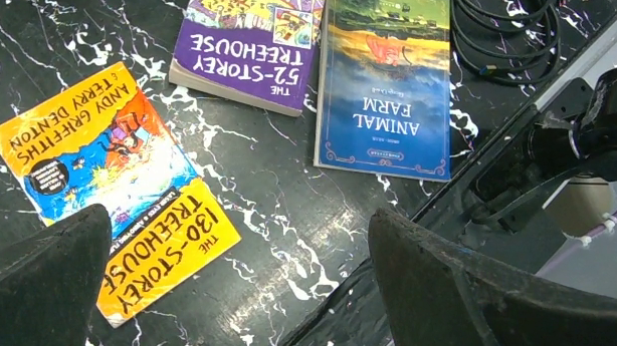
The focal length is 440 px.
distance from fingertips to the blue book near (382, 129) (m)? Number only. 0.329
